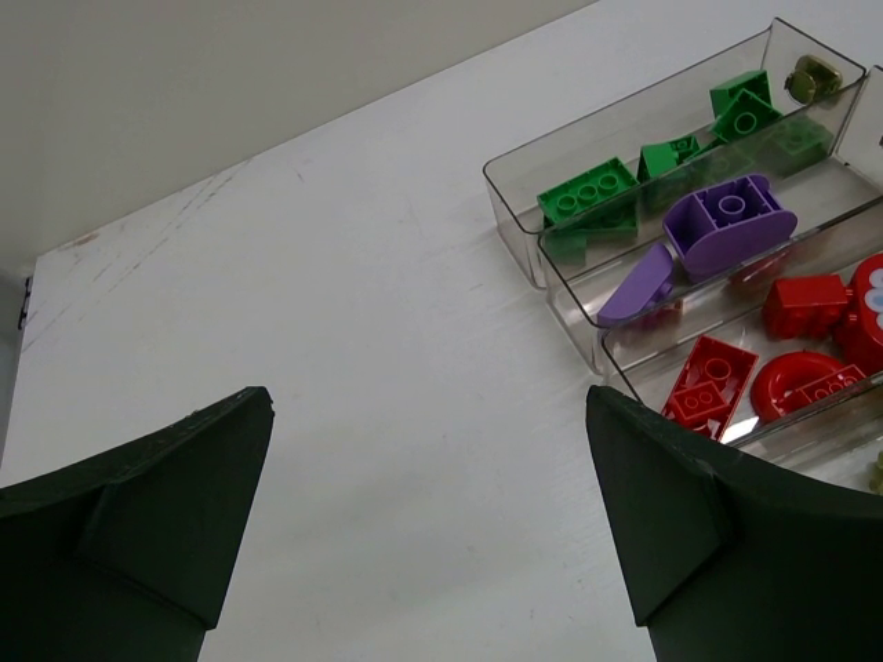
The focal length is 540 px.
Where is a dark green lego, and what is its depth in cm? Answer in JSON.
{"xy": [755, 82], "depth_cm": 37.2}
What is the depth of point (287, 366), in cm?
39.8
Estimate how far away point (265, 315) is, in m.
0.430
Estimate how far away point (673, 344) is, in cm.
32.7
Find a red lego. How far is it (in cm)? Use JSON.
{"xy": [805, 306], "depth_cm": 28.8}
